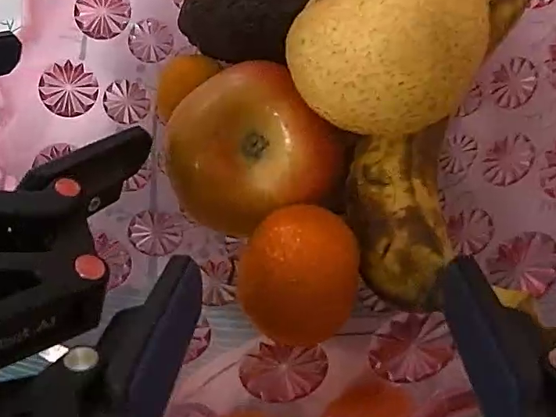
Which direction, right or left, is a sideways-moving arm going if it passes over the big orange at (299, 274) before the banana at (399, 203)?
Right.
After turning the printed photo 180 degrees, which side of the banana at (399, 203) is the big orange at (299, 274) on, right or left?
Right.
